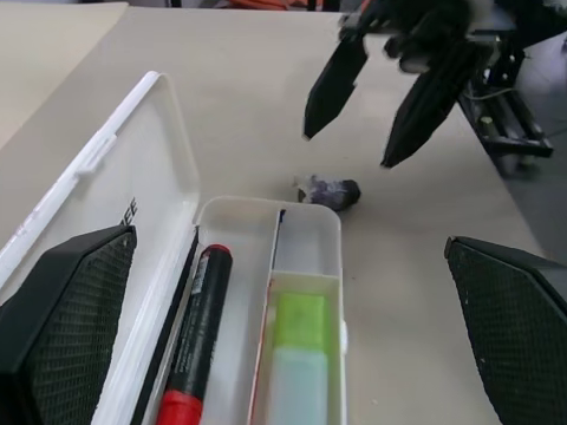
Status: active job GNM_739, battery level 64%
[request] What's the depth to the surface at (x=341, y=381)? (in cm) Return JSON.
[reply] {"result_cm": 21}
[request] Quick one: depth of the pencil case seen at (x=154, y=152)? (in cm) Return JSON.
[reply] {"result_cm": 23}
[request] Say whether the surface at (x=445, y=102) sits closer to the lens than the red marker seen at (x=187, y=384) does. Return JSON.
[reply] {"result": false}
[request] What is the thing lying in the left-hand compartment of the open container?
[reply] It is a marker pen.
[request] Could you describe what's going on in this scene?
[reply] An open white plastic case sits on a pale tabletop, with a few items stored in its compartments. Behind it a small dark crumpled-looking object rests on the table, and a blurry dark mechanical device with two pointed tips reaches in from the upper right. The gripper's dark, ridged fingers show at the left and right edges.
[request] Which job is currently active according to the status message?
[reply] The active job is GNM_739.
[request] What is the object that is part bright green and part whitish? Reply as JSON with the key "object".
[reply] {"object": "small rectangular block, possibly an eraser"}
